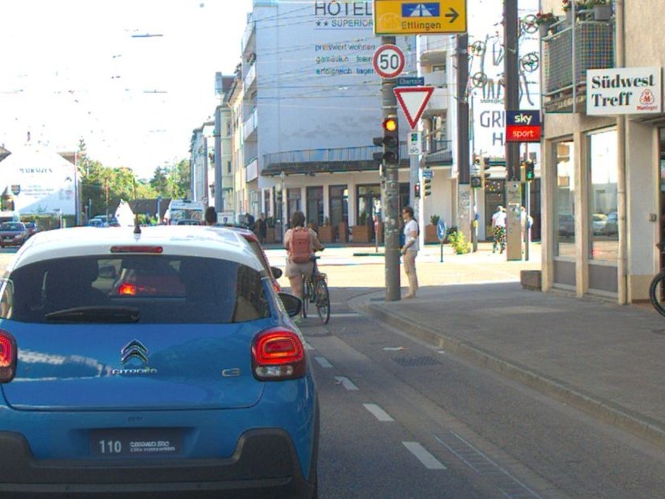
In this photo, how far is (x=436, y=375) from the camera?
42.7ft

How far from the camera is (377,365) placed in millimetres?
14378

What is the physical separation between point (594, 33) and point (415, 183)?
3933 cm

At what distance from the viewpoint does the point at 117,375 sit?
5.51m

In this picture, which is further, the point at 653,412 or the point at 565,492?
the point at 653,412

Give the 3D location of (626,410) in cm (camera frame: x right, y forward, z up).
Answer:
(218, 973, -114)

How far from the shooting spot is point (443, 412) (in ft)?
35.1

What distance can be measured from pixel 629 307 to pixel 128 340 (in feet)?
46.5

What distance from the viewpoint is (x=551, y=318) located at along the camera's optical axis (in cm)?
1739

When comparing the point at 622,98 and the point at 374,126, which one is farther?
the point at 374,126

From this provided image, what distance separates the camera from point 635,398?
10.2m

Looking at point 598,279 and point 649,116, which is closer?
point 649,116

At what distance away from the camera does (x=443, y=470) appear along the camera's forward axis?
817 cm

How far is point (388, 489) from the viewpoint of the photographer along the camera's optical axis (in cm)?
759

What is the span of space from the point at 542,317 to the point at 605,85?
10.7 ft

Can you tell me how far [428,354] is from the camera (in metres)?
15.1

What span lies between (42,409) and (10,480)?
309mm

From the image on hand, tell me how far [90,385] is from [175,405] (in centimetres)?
38

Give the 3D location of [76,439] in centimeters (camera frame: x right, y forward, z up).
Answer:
(-106, 531, -75)

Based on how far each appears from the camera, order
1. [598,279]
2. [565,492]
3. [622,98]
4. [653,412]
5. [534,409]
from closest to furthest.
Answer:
[565,492] → [653,412] → [534,409] → [622,98] → [598,279]

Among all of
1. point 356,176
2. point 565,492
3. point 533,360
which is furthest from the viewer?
point 356,176

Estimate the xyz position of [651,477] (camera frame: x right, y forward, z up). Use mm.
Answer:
(1897, 7820, -1292)

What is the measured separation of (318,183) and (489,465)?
64.7 m
